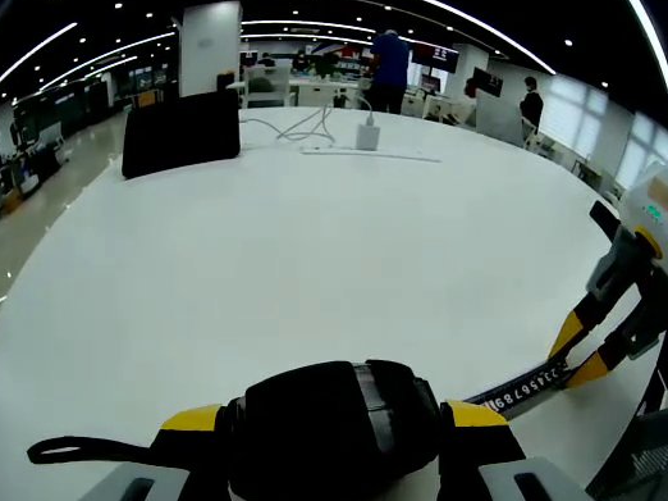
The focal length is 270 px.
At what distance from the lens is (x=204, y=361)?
0.154m

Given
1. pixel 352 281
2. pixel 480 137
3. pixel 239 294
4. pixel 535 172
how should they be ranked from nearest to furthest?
pixel 239 294 → pixel 352 281 → pixel 535 172 → pixel 480 137

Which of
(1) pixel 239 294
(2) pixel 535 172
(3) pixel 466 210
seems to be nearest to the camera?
(1) pixel 239 294

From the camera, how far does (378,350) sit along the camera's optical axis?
176 mm

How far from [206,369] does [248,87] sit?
120.61 inches

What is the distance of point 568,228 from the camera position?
0.406 metres

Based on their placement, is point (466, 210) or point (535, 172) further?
point (535, 172)

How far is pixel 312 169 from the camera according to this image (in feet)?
1.368

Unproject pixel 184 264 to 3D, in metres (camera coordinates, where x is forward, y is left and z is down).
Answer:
(0.224, 0.137, 0.011)

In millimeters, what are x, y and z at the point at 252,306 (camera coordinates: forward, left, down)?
(196, 61, 41)

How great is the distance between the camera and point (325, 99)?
2.860 m

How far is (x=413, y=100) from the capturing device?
2973 mm

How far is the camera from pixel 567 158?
3.707 m

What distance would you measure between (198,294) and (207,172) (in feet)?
0.877

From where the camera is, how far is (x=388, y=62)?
2.386m

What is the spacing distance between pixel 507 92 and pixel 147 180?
7022 mm

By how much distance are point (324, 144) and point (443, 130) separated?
0.682 metres

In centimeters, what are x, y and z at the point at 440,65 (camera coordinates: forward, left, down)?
(302.3, -146.4, -266.8)

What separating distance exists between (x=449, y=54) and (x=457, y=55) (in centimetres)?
12.1

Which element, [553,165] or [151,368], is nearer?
[151,368]

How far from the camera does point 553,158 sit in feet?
13.004

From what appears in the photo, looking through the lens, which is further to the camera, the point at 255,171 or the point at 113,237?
the point at 255,171
